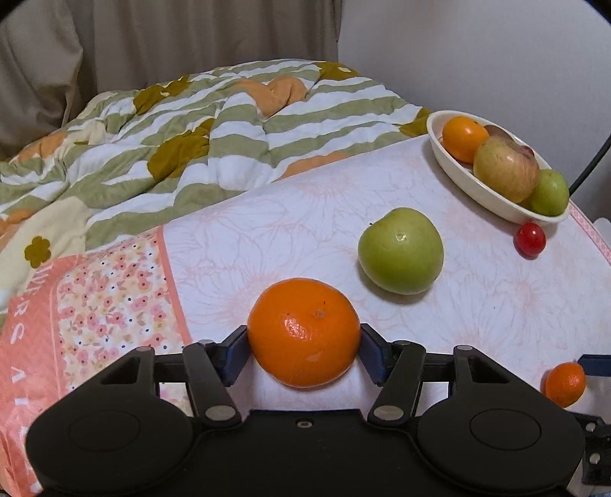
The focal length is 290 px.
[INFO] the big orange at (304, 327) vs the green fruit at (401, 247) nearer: big orange
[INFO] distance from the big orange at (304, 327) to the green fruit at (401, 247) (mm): 75
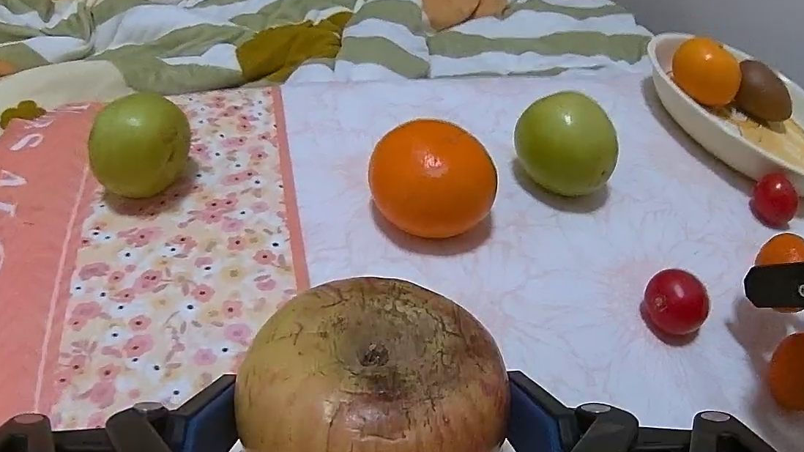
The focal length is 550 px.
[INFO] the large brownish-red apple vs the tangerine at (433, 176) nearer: large brownish-red apple
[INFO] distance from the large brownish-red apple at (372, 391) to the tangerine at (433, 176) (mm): 131
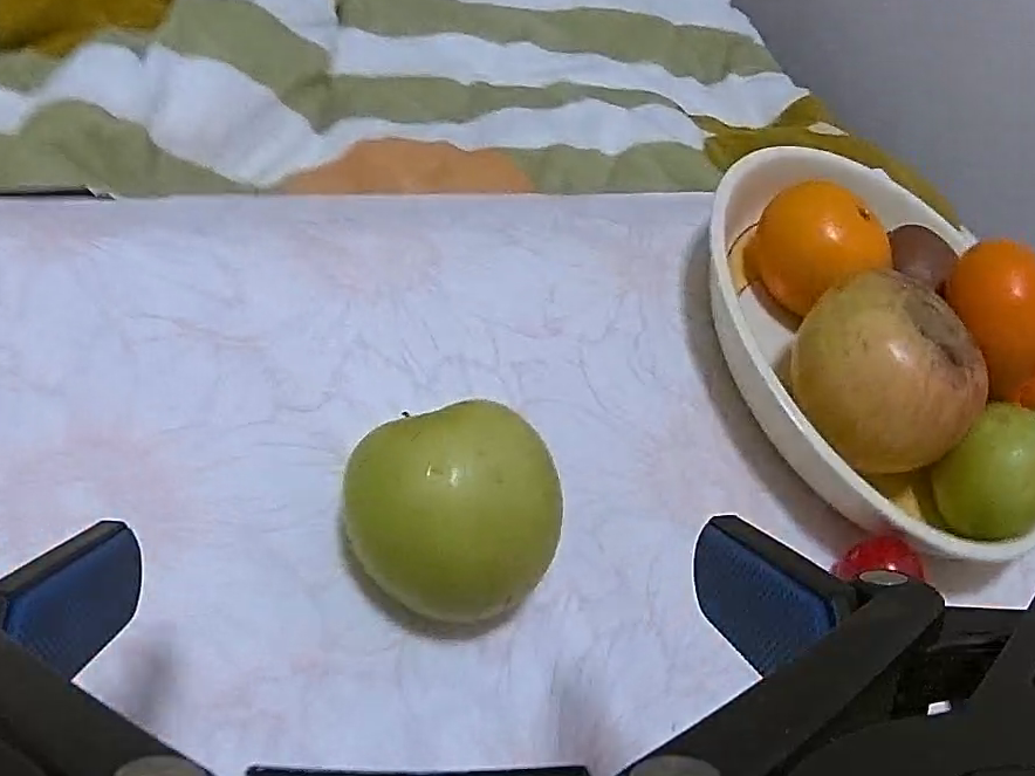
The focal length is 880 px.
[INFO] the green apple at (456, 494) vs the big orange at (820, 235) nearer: green apple
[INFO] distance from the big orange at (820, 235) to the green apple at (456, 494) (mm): 194
